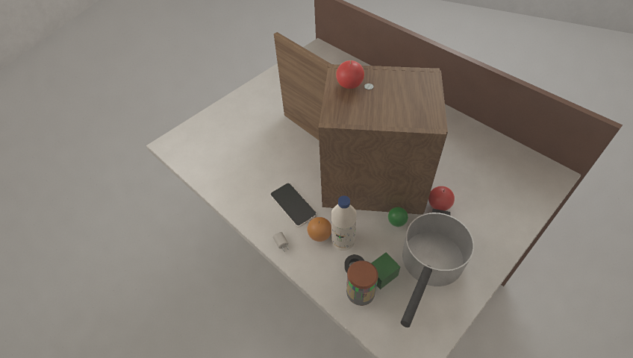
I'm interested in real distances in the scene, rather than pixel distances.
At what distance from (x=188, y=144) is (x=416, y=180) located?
792 mm

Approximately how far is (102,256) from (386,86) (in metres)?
1.734

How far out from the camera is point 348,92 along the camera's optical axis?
1.079 metres

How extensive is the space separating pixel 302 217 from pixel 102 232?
145.4 cm

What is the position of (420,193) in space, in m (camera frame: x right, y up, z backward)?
(0.287, -0.040, -1.157)

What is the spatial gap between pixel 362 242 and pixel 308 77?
51.1 centimetres

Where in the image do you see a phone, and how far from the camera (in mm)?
(293,204), 1264 mm

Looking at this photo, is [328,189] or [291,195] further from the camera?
[291,195]

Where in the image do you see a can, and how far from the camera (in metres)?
(361, 283), 0.992 metres

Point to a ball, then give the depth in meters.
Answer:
[398,216], 1.171 meters

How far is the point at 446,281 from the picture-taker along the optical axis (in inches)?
42.24

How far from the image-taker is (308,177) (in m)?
1.337

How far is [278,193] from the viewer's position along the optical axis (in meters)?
1.293

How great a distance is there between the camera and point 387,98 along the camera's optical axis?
1.058m

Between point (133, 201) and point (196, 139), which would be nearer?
point (196, 139)

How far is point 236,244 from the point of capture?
2.122 metres

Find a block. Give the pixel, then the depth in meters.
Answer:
(386, 269), 1.074 meters

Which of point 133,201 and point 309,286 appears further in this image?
point 133,201

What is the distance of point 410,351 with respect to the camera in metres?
0.996

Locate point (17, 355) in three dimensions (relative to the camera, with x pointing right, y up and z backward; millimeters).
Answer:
(-1294, -764, -1819)

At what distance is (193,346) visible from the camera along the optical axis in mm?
1815
